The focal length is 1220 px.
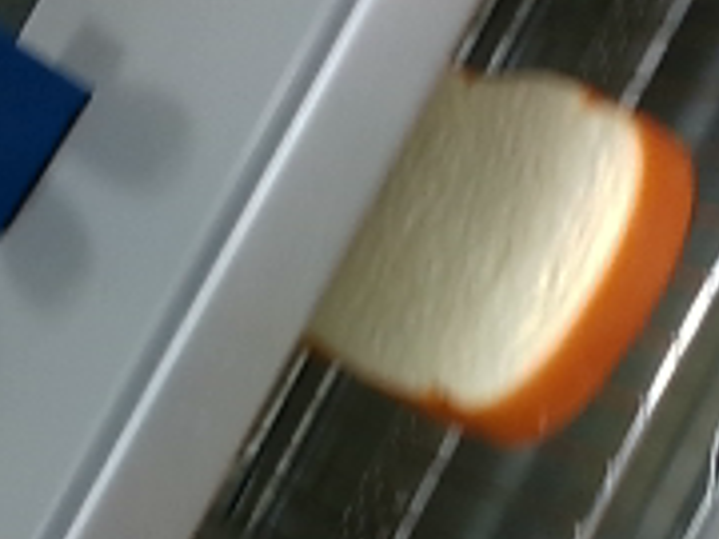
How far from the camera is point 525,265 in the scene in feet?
1.063

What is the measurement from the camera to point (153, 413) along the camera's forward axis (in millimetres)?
253

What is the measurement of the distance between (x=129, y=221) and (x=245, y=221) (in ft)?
0.141

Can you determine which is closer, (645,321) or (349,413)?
(645,321)

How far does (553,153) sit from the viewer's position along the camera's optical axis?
1.105ft

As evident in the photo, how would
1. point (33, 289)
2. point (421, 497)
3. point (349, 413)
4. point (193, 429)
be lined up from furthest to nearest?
point (349, 413) → point (421, 497) → point (33, 289) → point (193, 429)

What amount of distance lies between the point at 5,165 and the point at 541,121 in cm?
14.7

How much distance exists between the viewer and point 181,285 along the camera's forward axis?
0.858ft

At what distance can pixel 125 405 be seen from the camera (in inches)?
10.10

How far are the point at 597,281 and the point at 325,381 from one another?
202 mm

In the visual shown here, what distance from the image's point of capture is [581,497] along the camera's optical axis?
15.05 inches

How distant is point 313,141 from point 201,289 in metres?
0.039

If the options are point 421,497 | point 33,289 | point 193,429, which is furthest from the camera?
point 421,497

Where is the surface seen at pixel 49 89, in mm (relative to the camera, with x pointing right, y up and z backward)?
(-83, 48, -329)

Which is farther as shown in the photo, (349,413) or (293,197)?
(349,413)

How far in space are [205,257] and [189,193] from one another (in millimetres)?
21

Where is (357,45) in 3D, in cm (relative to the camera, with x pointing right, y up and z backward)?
(0.0, 4.8, -26.4)

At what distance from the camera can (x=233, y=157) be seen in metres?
0.269

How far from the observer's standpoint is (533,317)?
1.029 feet

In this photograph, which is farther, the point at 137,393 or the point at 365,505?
the point at 365,505

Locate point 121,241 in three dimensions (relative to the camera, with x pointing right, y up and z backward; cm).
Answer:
(-5.6, 0.7, -28.8)

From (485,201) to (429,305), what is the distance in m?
0.033

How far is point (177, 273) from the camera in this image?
26.4 cm
